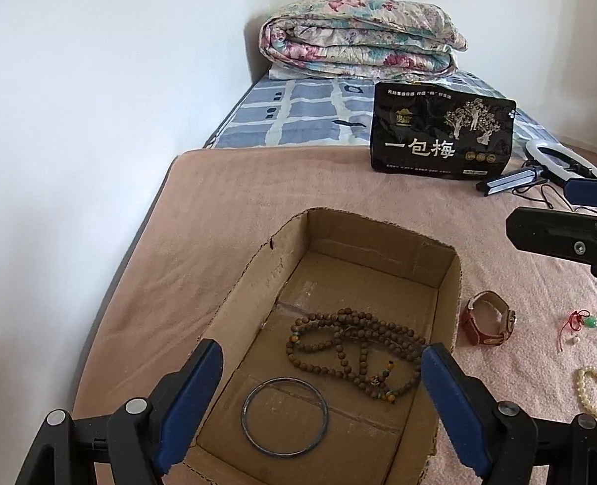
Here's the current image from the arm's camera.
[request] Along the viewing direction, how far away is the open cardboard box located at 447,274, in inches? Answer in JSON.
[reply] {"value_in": 10.8}
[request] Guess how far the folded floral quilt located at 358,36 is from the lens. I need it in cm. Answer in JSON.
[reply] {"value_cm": 87.3}
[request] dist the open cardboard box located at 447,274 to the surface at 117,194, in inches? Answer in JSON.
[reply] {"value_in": 16.5}
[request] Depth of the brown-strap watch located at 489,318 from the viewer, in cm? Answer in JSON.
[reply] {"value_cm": 26.9}
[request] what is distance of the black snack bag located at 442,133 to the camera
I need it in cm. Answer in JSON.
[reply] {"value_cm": 41.2}
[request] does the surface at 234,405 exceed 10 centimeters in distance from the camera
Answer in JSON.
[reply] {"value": true}
